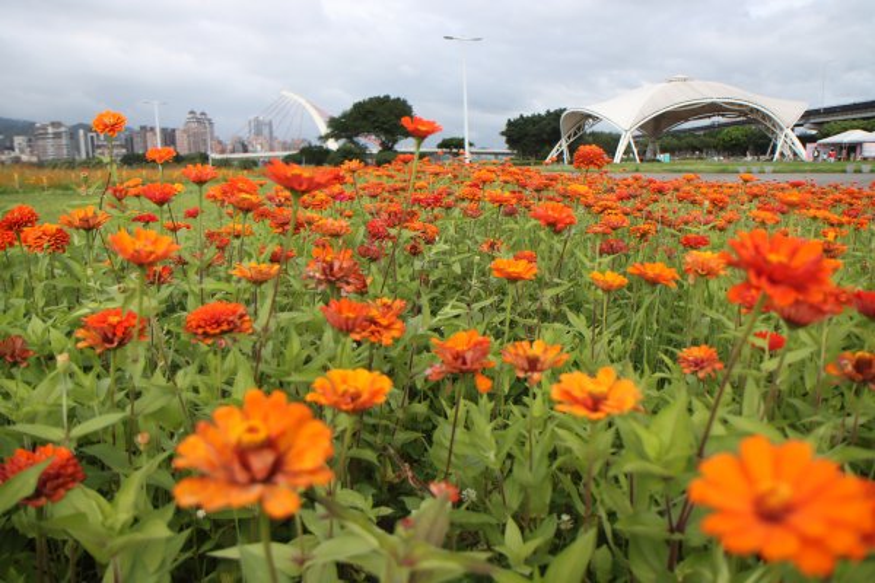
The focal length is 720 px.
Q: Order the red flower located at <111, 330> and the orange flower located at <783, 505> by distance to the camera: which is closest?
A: The orange flower is the nearer one.
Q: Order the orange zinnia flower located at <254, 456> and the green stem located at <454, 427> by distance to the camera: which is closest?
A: The orange zinnia flower is the nearer one.
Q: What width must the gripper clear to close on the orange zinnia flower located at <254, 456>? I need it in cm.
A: About 7.1 centimeters, judging by the image.
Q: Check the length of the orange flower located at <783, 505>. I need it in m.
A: I'd put the orange flower located at <783, 505> at 0.071 meters.
